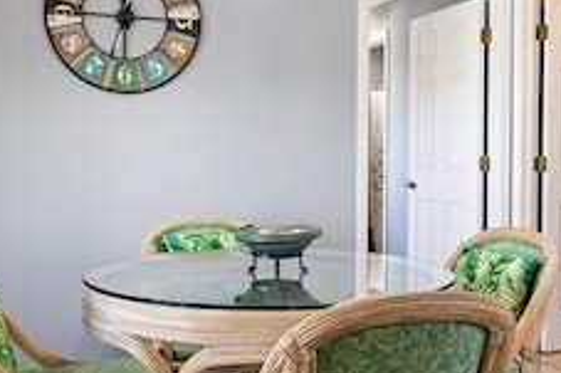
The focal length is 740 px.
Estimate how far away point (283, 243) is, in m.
2.162
